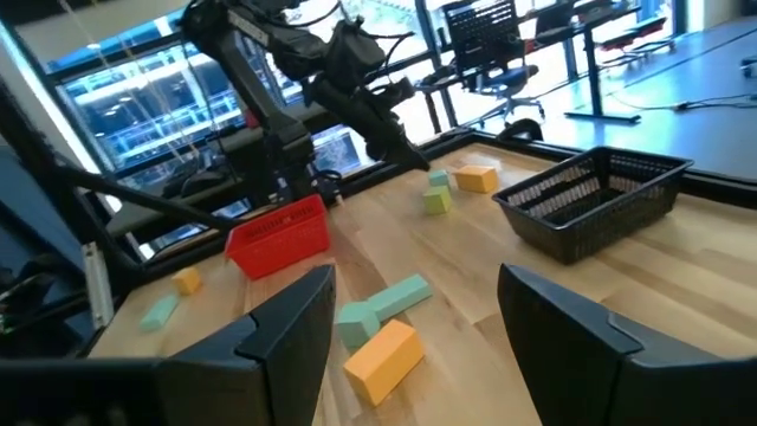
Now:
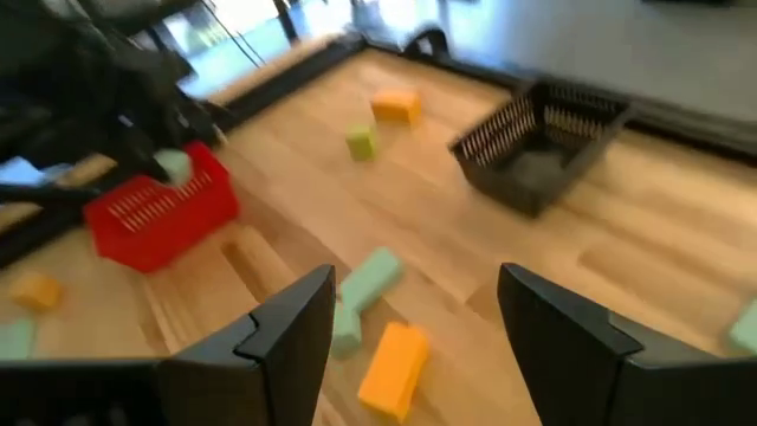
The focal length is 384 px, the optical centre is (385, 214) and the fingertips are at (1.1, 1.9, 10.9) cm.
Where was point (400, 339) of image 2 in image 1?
[394, 330]
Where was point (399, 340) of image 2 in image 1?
[393, 331]
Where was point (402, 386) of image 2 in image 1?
[379, 362]
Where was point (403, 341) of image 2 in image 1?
[397, 332]
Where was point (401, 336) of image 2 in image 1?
[396, 329]
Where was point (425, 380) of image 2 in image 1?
[412, 380]
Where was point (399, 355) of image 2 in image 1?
[388, 341]
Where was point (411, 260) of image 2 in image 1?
[440, 288]
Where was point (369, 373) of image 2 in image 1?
[358, 353]
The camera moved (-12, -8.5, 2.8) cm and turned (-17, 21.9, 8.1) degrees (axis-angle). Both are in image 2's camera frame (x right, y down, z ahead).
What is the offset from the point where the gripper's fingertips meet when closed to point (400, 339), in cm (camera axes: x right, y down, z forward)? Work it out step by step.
Same point in image 1: (394, 330)
Lens distortion: small
Without the rotation = (394, 330) rotated by (17, -21.9, -8.1) degrees = (252, 223)
Shift in x = 252 - 400 = -148 px
Pixels from centre = 252 - 385 = -133 px
Depth = (focal length * move right - pixels from centre * move ahead) / shift = (384 * (-12) - (-133) * 2.8) / (-148) = (-4608 - (-372.4)) / (-148) = -4235.6 / (-148) = 28.6 cm
Right of the camera = (x - centre x) * depth / focal length = (400 - 385) * 28.6 / 384 = 1.1 cm
Down from the camera = (y - centre y) * depth / focal length = (339 - 214) * 28.6 / 384 = 9.3 cm
From the fingertips = (right, down, depth) - fingertips = (1.1, 9.3, 28.6) - (1.1, 1.9, 10.9) = (0.0, 7.4, 17.7) cm
Between the fingers? no
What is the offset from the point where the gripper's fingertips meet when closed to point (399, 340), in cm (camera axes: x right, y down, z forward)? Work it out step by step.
Same point in image 1: (393, 331)
Lens distortion: small
Without the rotation = (393, 331) rotated by (17, -21.9, -8.1) degrees = (251, 224)
Shift in x = 251 - 399 = -148 px
Pixels from centre = 251 - 385 = -134 px
Depth = (focal length * move right - pixels from centre * move ahead) / shift = (384 * (-12) - (-134) * 2.8) / (-148) = (-4608 - (-375.2)) / (-148) = -4232.8 / (-148) = 28.6 cm
Right of the camera = (x - centre x) * depth / focal length = (399 - 385) * 28.6 / 384 = 1.0 cm
Down from the camera = (y - centre y) * depth / focal length = (340 - 214) * 28.6 / 384 = 9.4 cm
From the fingertips = (right, down, depth) - fingertips = (1.0, 9.4, 28.6) - (1.1, 1.9, 10.9) = (-0.1, 7.5, 17.7) cm
Between the fingers? no
